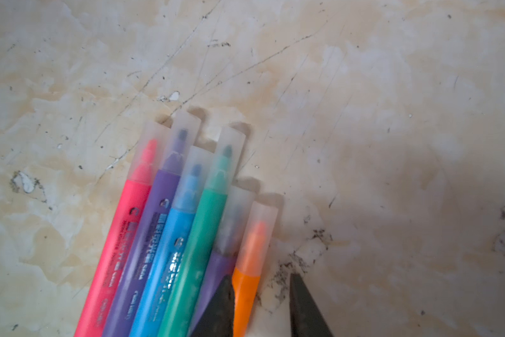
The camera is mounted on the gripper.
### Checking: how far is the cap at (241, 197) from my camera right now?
131mm.

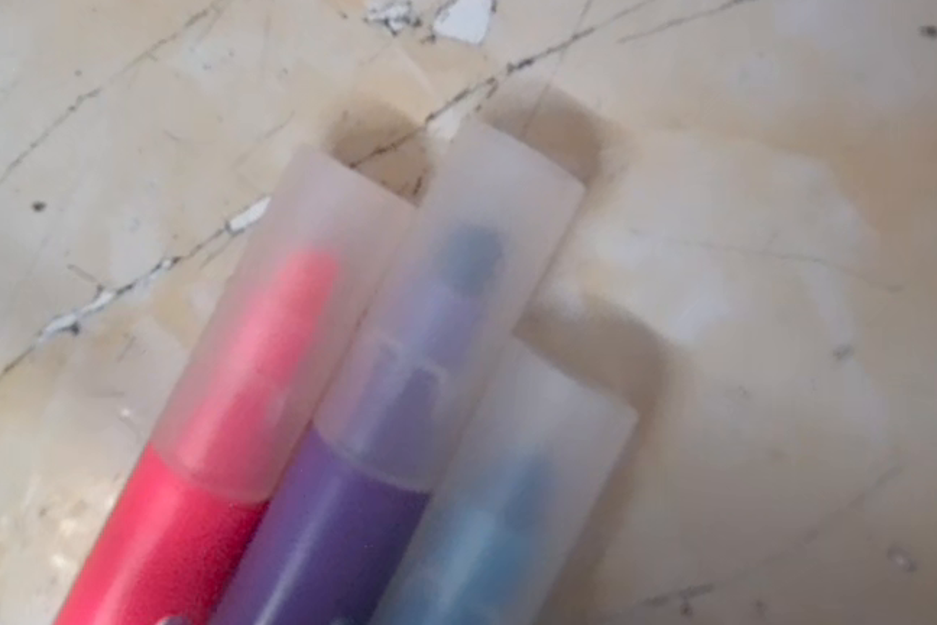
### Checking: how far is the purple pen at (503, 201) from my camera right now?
109mm.

